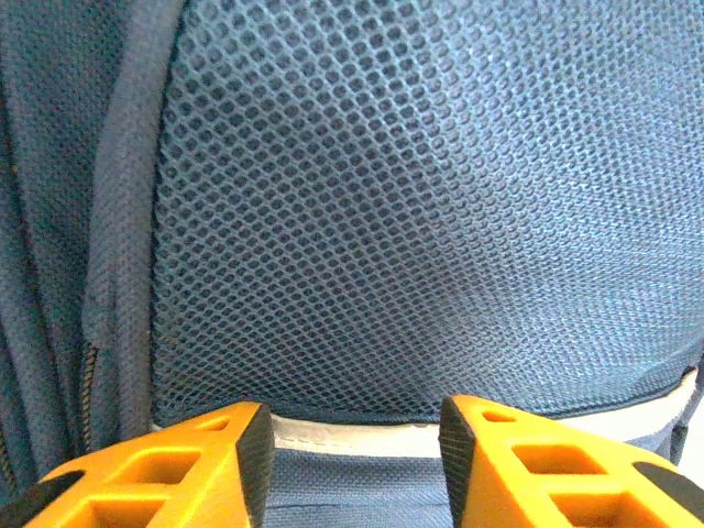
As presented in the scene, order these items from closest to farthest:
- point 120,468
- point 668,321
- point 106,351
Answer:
point 120,468 < point 106,351 < point 668,321

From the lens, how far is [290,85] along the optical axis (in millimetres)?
67

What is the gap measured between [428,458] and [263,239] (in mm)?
71

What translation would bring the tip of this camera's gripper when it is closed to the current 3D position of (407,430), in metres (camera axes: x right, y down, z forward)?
(0.014, 0.007, 0.010)

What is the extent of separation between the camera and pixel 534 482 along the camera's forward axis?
58 mm

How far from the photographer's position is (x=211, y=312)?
0.083 meters

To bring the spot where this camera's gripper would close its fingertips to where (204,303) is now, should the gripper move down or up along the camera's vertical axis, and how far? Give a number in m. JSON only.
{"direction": "up", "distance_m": 0.026}

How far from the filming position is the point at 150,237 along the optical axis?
0.250 ft

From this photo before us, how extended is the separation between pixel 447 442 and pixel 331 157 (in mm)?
62

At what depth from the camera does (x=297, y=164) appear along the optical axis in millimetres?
73

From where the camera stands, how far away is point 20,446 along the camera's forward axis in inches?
3.84

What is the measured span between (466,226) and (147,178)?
0.058 metres

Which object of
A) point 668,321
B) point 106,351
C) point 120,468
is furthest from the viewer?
point 668,321

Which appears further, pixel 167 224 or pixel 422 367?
pixel 422 367

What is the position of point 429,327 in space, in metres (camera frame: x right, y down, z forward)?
(0.018, 0.014, 0.093)

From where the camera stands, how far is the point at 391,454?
104 millimetres

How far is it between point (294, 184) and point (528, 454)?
61 millimetres

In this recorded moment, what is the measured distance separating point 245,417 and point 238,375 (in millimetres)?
12

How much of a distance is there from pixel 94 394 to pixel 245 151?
0.206ft

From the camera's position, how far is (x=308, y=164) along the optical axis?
7.4 centimetres

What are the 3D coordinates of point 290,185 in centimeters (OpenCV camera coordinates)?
(-1.0, -1.3, 7.5)

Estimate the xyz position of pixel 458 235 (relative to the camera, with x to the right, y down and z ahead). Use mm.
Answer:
(21, -5, 83)

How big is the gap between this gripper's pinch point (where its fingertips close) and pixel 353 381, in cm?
0.8

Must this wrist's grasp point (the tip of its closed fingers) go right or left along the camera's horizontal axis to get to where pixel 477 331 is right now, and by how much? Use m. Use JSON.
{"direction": "right", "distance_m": 0.029}

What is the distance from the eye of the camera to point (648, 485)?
0.057 m

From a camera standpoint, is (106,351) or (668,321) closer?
(106,351)
